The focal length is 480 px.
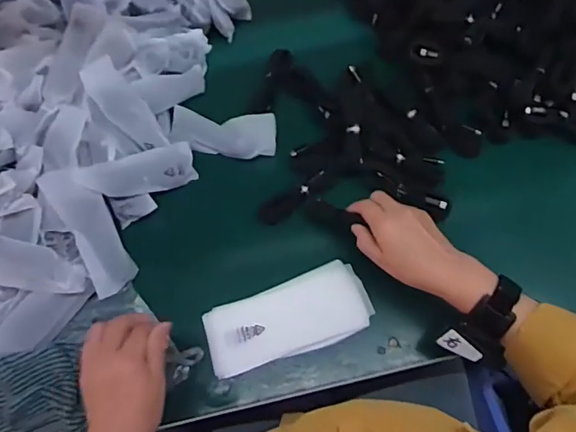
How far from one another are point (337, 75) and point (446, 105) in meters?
0.15

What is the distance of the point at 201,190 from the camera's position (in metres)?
0.63

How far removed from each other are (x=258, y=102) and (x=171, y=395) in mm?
382

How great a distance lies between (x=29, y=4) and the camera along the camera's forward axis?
0.62 metres

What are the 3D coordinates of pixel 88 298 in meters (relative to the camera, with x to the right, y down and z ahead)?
(-0.235, 0.097, 0.564)

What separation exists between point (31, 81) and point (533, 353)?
0.62 metres

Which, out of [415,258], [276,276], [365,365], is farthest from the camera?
[276,276]

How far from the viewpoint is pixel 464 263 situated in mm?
471

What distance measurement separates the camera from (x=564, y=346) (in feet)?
1.36

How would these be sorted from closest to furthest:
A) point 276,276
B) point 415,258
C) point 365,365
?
point 415,258, point 365,365, point 276,276

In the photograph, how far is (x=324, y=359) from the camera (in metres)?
0.53

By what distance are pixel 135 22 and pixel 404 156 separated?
400 mm

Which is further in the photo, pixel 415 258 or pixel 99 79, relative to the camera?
pixel 99 79

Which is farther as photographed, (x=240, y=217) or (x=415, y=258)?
(x=240, y=217)

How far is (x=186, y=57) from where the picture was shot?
683 millimetres

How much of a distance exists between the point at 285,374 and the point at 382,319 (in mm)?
124

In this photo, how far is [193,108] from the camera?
661 millimetres

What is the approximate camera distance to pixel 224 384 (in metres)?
0.53

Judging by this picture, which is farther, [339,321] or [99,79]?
[99,79]

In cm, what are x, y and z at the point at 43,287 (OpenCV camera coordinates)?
(-28.2, 8.3, 55.2)

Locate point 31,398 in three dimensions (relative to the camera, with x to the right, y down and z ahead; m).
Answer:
(-0.277, 0.197, 0.516)

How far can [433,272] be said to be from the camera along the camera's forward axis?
47.0 cm

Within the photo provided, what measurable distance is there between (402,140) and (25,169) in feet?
1.51
